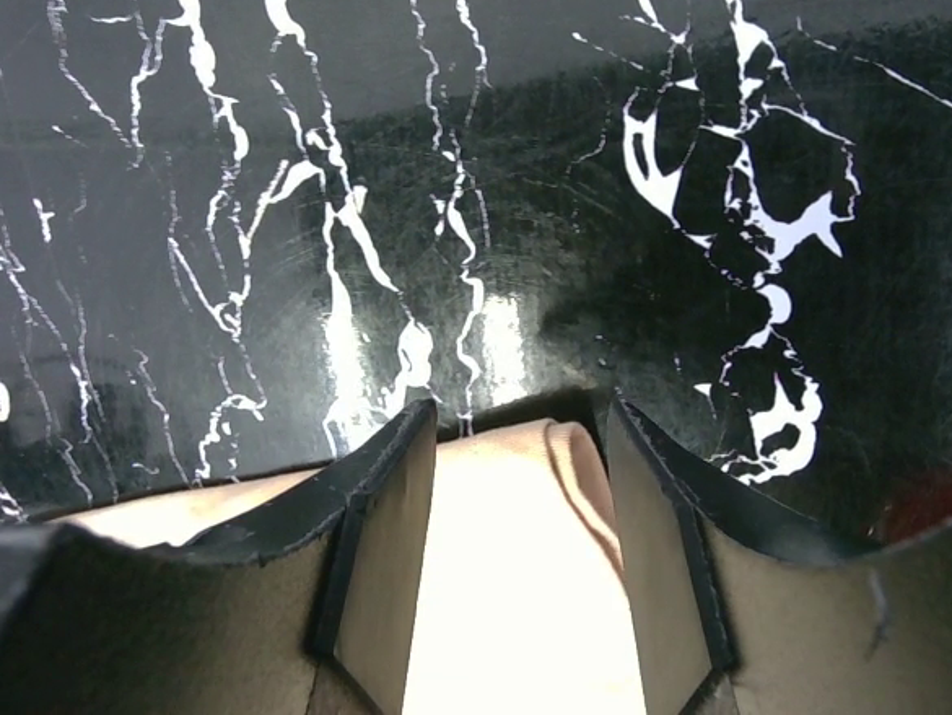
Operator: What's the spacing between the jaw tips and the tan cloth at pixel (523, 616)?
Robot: Approximately 92 mm.
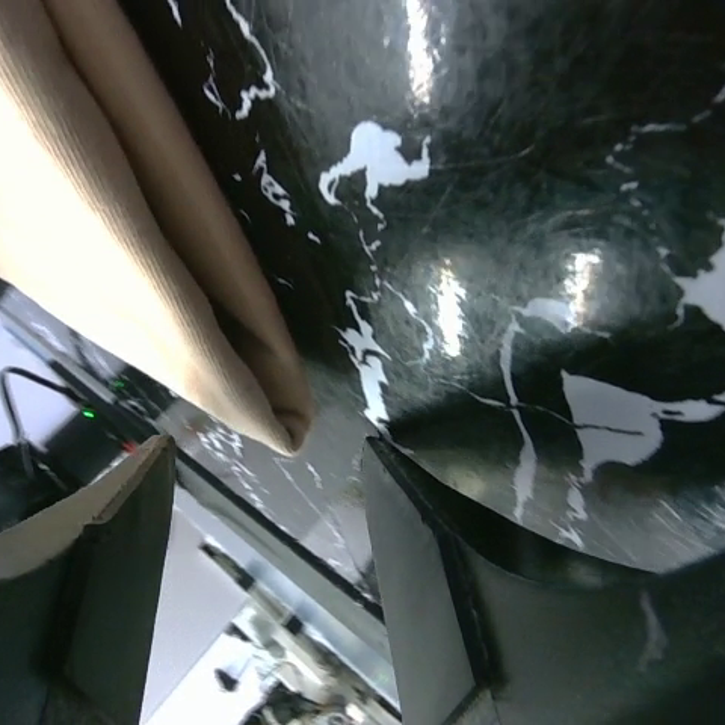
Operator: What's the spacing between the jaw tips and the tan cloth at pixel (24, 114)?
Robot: Approximately 91 mm.
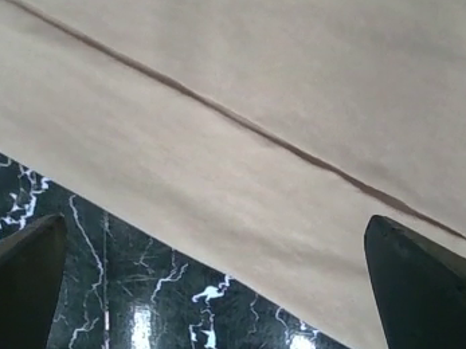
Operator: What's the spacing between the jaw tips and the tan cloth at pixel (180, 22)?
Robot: Approximately 170 mm.
